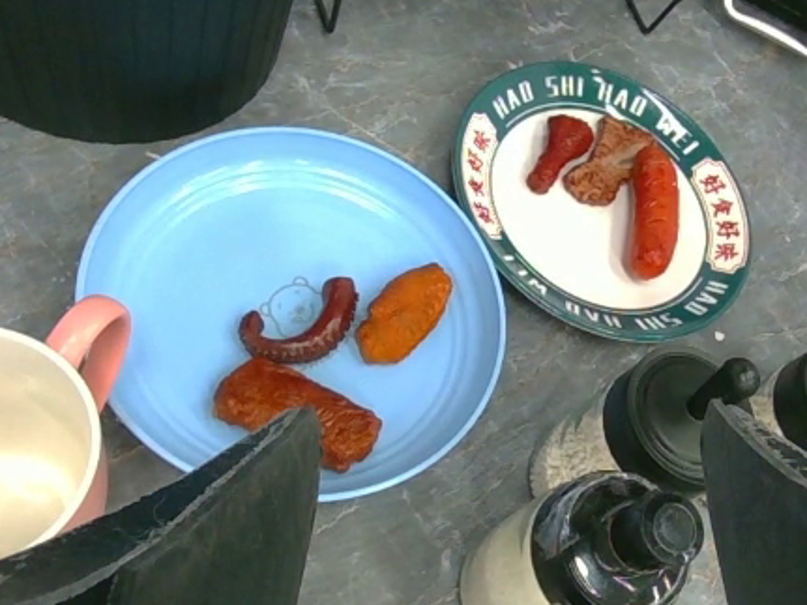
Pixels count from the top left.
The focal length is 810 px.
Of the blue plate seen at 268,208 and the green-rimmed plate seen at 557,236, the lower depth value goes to the blue plate.
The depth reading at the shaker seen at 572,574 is 0.289 m.
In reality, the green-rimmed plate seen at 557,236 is 0.199 m wide.
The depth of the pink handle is 0.282 m.
